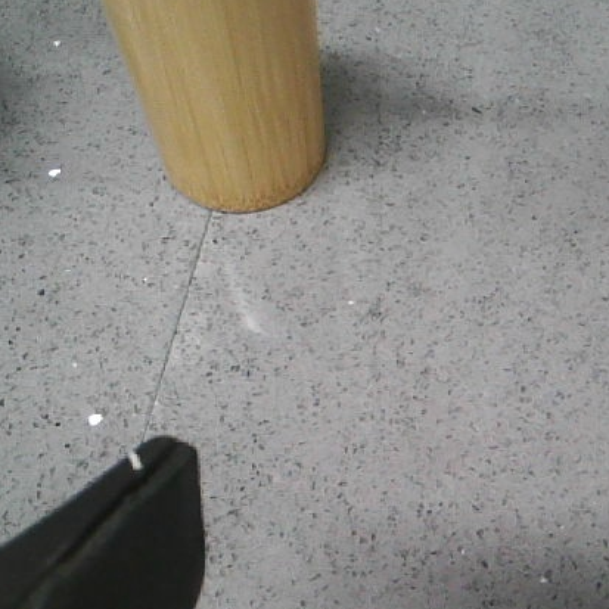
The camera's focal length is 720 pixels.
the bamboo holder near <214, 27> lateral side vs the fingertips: left
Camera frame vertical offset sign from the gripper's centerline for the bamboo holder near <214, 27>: up
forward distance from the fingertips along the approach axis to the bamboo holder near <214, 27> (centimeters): 17.3
